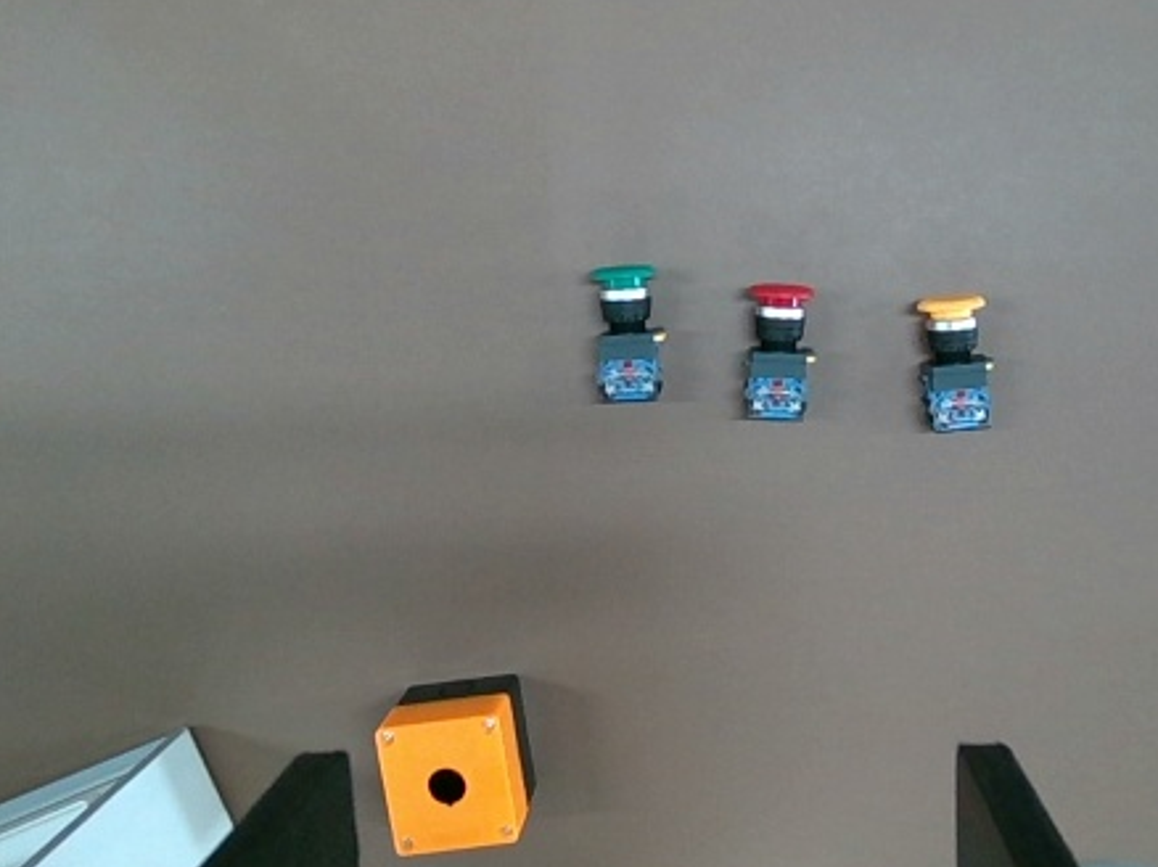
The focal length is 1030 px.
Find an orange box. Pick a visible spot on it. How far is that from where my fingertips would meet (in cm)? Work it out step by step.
Where the fingertips would meet: at (655, 765), depth ≈ 16.4 cm
Orange box: at (456, 759), depth ≈ 58.5 cm
Forward = object depth - fingertip depth = 58.5 - 16.4 = 42.1 cm
Right of the fingertips ≈ -14.2 cm
Down from the fingertips ≈ 15.1 cm
Straight-line distance = sqrt(forward^2 + right^2 + down^2) = sqrt(42.1^2 + (-14.2)^2 + 15.1^2) = 46.9 cm
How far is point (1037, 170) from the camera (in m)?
0.61
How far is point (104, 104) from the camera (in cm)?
60.4
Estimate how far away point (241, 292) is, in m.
0.62
